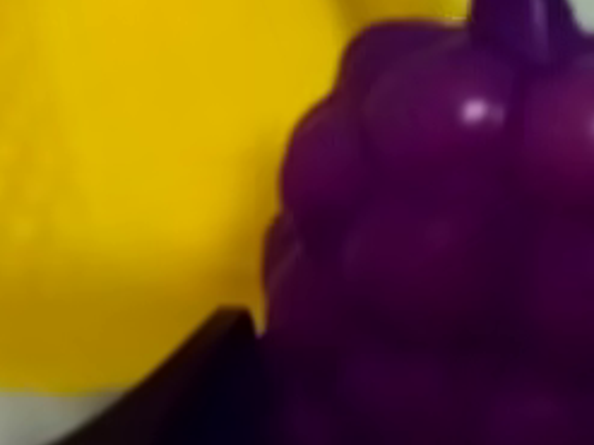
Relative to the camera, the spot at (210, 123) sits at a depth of 14.1 inches.
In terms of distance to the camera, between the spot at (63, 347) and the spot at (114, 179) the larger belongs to the spot at (114, 179).
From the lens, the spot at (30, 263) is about 13.0 inches away.
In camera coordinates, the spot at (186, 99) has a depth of 14.2 inches.
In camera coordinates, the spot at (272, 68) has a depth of 13.9 inches.
